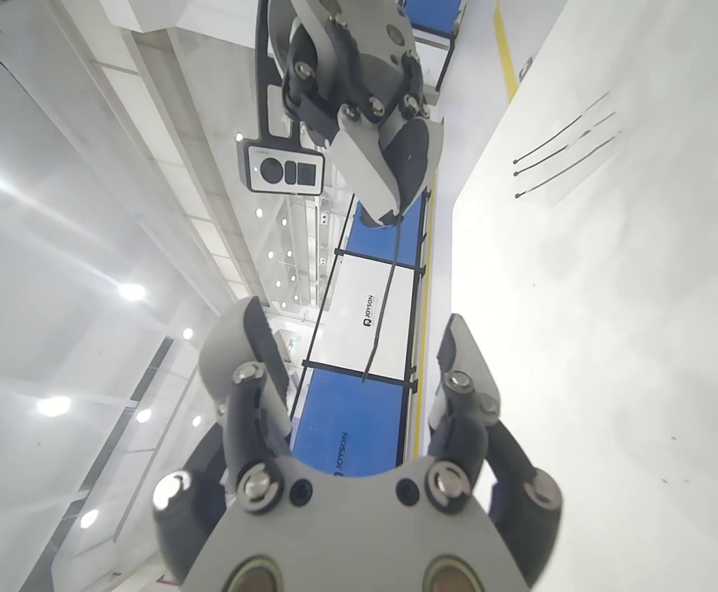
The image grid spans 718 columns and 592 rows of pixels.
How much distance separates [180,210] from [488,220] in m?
5.096

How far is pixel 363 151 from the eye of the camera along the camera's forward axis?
11.9 cm

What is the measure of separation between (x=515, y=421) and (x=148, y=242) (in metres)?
4.889

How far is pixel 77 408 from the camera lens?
3151mm

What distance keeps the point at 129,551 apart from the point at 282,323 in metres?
4.869

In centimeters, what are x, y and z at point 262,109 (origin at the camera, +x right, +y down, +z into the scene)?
(-6.9, -15.2, 18.7)

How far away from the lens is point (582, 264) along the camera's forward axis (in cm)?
25.7

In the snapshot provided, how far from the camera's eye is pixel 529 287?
327 millimetres

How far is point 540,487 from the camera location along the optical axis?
0.065m

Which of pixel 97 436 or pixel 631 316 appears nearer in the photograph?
pixel 631 316

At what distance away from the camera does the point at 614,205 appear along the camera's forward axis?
0.235m

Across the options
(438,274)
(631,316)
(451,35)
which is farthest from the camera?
(451,35)

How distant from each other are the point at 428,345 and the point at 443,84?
4168 mm

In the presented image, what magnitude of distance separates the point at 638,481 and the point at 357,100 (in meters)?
0.297

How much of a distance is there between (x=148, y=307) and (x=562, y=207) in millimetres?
5054

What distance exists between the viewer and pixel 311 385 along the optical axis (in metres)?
2.130

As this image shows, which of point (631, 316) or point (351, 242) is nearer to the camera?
point (631, 316)

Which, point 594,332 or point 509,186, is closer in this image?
point 594,332

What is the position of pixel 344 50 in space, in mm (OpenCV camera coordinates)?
(-5, -117, 111)

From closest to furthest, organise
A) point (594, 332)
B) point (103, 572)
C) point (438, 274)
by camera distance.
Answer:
1. point (594, 332)
2. point (438, 274)
3. point (103, 572)

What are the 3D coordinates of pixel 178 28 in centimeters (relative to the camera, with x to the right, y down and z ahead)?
(-206.2, -331.7, 282.7)

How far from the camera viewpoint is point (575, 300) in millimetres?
256

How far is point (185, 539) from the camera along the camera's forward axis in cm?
5.5
